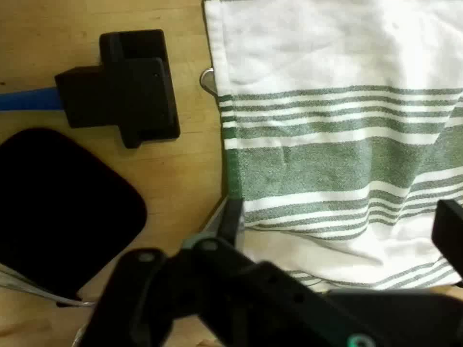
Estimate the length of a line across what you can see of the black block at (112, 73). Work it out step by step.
Actual span ≈ 9.4 cm
Opposite edges: (105, 33), (125, 146)
Apparent span = √((125 - 105)² + (146 - 33)²) = 115 px
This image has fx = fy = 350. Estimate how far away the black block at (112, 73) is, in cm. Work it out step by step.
Distance = focal length · actual span / apparent span = 350 · 9.4 / 115 = 28.6 cm
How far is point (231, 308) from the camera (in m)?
0.098
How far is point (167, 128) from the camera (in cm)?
34.2
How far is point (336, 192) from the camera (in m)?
0.401
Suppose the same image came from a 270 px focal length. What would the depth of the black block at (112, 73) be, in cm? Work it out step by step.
Distance = focal length · actual span / apparent span = 270 · 9.4 / 115 = 22.1 cm
